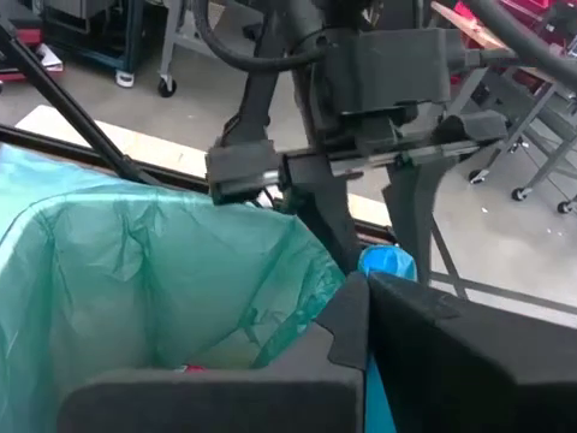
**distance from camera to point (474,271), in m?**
2.200 m

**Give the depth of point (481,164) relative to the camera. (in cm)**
341.8 cm

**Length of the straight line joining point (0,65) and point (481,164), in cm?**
345.1 cm

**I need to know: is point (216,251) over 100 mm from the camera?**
Yep

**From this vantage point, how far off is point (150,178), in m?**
0.645 m

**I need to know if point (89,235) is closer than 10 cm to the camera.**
Nope

